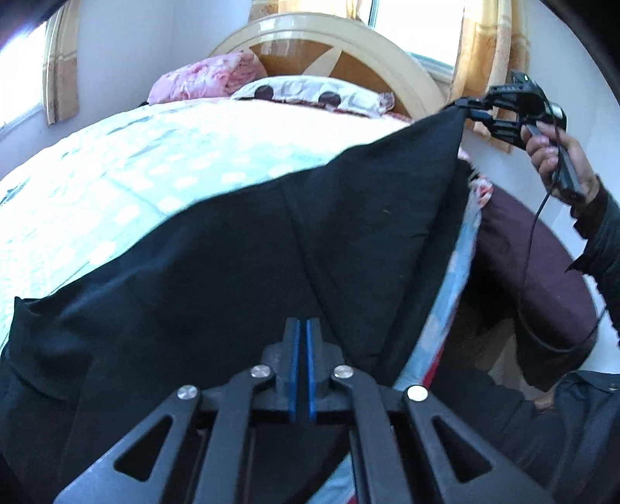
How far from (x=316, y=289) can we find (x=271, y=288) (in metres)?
0.03

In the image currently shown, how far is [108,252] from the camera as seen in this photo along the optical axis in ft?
0.53

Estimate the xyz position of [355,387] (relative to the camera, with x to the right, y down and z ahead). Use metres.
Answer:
(0.017, 0.040, 0.068)

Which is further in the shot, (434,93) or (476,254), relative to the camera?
(434,93)

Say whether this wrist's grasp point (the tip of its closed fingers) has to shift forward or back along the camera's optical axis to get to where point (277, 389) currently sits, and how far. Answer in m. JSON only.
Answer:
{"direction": "back", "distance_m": 0.059}

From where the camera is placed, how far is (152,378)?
0.303 feet

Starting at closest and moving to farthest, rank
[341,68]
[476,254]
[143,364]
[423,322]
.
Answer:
[143,364], [423,322], [476,254], [341,68]

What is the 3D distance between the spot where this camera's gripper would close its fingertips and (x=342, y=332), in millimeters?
25

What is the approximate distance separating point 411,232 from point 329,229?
72 mm

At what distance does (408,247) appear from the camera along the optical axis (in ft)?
0.58

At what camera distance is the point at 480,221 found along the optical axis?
0.845ft

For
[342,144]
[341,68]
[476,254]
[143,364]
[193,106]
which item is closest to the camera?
[143,364]

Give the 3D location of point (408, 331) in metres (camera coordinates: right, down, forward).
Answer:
(0.069, 0.043, 0.140)

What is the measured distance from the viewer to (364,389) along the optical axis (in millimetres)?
67

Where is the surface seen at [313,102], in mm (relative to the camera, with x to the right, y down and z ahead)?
(36, -583, 711)

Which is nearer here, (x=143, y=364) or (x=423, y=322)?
(x=143, y=364)

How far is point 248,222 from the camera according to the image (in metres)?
0.17

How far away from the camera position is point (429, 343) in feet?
0.51

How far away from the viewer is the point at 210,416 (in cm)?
6.0

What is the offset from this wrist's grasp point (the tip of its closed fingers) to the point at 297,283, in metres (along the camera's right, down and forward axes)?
(-0.004, -0.023, 0.022)

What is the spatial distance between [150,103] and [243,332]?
1420 millimetres

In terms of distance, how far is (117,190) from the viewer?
0.755 feet

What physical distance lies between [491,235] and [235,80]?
1245 millimetres

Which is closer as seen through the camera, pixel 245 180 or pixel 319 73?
pixel 245 180

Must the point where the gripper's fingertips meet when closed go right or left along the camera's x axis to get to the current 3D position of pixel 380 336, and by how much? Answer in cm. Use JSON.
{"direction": "right", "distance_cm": 4.8}

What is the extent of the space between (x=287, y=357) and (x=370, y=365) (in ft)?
0.20

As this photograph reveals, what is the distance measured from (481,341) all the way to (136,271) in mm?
610
